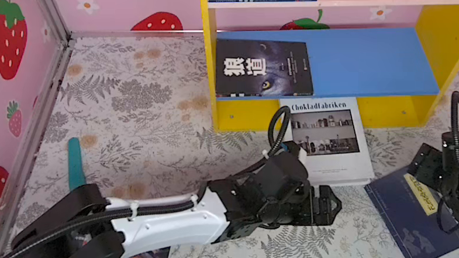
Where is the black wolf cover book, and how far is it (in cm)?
(246, 68), 95.3 cm
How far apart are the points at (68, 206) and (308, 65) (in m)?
0.618
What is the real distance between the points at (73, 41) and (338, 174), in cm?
84.6
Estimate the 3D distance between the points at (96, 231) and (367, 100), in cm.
77.0
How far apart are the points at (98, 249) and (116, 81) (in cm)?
74.8
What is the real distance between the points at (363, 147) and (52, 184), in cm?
70.1
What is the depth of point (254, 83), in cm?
93.4
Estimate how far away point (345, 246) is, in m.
0.863
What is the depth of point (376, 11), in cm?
123.1
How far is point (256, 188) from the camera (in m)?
0.655
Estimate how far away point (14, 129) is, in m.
1.027
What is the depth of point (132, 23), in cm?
125.6
